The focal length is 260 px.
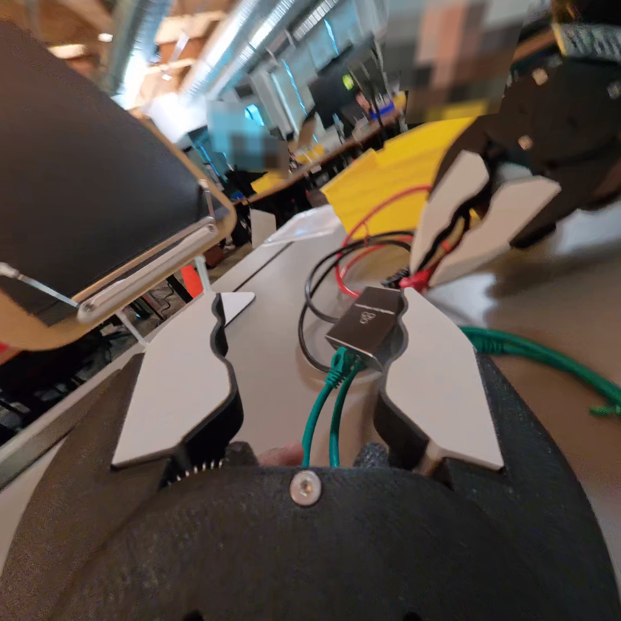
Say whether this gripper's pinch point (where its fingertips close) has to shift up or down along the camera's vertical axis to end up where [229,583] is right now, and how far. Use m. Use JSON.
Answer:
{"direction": "down", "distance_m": 0.050}

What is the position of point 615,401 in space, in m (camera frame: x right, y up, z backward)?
(0.159, -0.047, -0.135)

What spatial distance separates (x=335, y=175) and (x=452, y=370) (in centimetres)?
352.1

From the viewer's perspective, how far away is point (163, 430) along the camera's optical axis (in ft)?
0.210

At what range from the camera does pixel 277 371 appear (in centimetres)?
28.7

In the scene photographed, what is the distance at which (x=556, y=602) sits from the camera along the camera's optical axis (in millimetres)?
40

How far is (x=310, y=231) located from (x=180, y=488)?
2.170 feet

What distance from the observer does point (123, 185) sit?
0.370m

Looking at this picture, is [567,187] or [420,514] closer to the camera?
[420,514]

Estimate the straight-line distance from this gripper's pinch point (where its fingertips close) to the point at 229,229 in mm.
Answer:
349

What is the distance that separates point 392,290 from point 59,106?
53.3 cm

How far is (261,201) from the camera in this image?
2.707 meters

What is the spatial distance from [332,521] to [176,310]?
3805 millimetres

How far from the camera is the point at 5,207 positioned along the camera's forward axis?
30.2cm

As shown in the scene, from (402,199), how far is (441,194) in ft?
0.611

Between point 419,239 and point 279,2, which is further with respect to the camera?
point 279,2

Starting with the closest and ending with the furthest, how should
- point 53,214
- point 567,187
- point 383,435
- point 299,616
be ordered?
point 299,616
point 383,435
point 567,187
point 53,214

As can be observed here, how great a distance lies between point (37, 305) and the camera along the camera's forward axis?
0.286 meters

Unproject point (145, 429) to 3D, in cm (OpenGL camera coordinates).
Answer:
(-4.1, -2.9, -6.4)

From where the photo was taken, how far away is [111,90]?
361.3 cm

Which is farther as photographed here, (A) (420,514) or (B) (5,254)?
(B) (5,254)

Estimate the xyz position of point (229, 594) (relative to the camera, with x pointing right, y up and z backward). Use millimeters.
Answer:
(-12, -42, -38)

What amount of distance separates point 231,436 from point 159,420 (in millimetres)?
20

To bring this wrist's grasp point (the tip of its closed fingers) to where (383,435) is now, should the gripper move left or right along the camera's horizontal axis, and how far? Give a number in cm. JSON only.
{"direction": "right", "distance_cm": 2.2}

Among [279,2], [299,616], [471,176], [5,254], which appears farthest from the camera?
[279,2]

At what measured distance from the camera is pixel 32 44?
0.403 metres

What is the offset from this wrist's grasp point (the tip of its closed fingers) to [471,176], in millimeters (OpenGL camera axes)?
(116, 86, -42)
